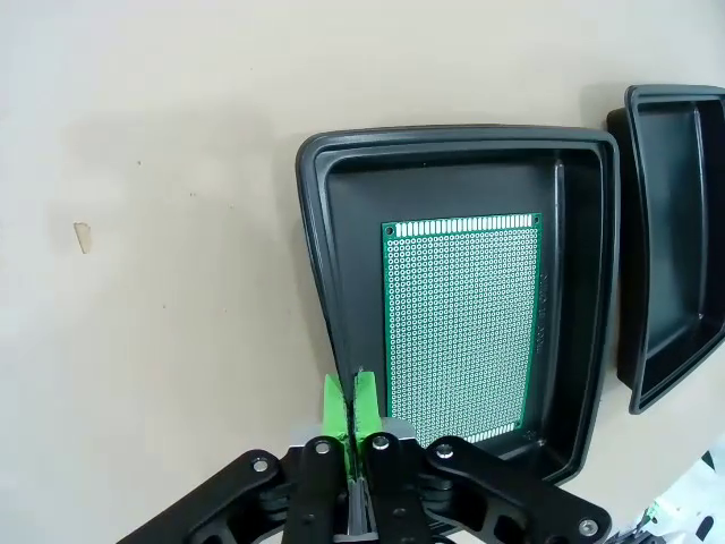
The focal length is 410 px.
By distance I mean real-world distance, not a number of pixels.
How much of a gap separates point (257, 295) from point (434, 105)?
0.10 m

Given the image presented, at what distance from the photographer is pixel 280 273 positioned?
0.15m

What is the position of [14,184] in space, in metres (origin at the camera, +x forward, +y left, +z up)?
(0.115, 0.136, 0.036)

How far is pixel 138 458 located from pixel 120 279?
84mm

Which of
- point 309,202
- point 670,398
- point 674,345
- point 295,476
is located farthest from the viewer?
point 670,398

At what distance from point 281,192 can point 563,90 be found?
0.472 ft

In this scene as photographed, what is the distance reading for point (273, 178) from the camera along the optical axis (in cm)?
14.6

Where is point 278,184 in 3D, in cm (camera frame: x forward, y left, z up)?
(14.7, 3.1, 3.4)

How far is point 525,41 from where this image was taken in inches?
6.27

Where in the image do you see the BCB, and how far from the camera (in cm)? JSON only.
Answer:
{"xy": [463, 329], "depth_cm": 17.5}

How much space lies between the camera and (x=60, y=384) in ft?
0.45

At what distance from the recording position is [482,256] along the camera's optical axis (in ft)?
0.55

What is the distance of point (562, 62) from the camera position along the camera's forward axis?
0.17 meters

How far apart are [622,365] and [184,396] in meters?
0.24

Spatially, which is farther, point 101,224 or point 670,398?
point 670,398

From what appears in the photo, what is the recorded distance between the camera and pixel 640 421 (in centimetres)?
25.7

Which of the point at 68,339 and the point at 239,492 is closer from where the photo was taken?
the point at 239,492

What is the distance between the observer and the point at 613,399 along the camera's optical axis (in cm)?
23.5
